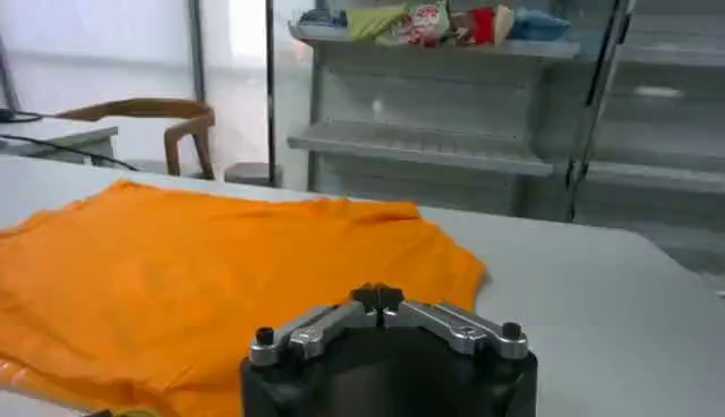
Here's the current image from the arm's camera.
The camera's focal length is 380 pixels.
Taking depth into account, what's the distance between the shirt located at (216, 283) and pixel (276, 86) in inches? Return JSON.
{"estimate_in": 38.1}

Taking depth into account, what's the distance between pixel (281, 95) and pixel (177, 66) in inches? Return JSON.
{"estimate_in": 42.2}

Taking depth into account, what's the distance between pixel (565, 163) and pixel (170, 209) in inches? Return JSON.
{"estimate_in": 44.2}

